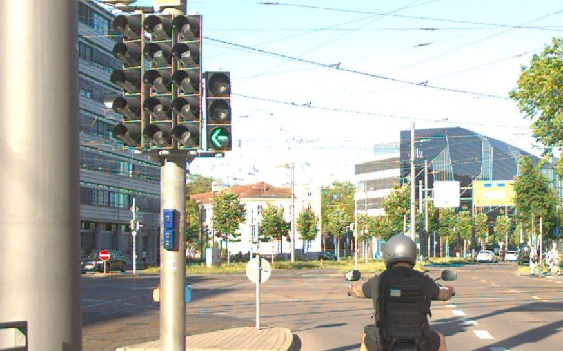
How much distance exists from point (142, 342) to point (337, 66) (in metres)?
10.0

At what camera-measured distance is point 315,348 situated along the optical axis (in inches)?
607

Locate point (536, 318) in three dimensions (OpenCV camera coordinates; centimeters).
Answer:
(532, 285, 2135)

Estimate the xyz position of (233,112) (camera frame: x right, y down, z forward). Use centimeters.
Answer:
(-49, -63, 1116)

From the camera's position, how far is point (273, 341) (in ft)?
50.0

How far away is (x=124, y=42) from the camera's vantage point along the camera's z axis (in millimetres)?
11411

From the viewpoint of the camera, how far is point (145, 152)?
11.2 m

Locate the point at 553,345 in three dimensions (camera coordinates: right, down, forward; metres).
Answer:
(4.29, 2.56, 16.02)

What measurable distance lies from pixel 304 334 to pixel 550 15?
8.67m

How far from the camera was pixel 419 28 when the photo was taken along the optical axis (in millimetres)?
23558

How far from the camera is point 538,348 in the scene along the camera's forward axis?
15.5m

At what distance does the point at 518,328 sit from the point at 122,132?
409 inches

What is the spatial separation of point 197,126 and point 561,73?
51.6 metres

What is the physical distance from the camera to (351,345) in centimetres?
1590

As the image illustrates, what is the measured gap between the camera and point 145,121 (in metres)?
10.9

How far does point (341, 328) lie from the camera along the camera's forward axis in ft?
61.9
